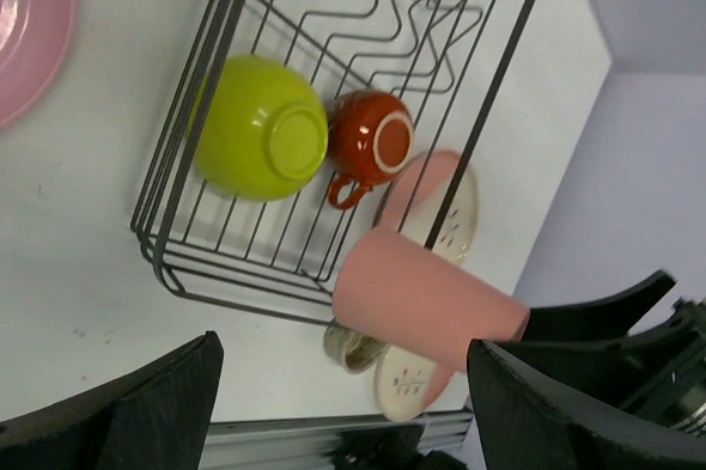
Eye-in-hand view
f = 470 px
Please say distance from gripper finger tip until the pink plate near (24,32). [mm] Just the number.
271

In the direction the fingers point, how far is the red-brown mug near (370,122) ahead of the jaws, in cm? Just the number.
26.8

